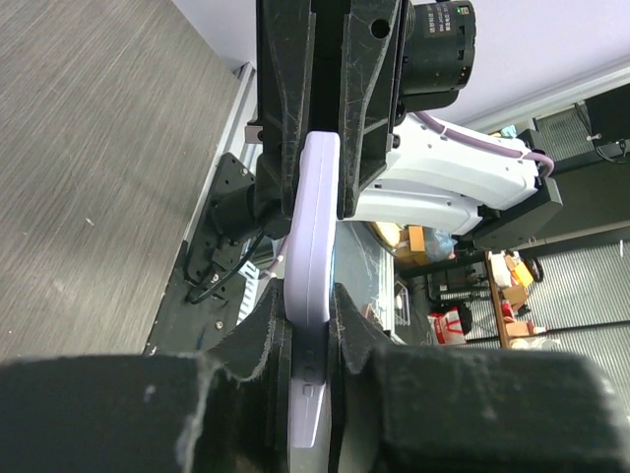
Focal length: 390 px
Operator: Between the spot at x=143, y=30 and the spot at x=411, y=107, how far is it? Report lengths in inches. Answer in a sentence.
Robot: It's about 14.3 inches.
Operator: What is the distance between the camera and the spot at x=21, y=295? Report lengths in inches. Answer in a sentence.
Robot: The spot at x=21, y=295 sits about 11.4 inches away.
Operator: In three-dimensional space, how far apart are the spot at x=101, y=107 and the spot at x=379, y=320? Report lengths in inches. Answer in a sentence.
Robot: It's about 25.5 inches.
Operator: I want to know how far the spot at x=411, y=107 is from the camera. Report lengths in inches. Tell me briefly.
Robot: Roughly 11.5 inches.
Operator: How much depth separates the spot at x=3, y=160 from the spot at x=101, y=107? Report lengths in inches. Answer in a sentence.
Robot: The spot at x=101, y=107 is farther by 3.4 inches.
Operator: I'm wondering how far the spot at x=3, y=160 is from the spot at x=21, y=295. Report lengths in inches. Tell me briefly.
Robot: Roughly 4.2 inches.
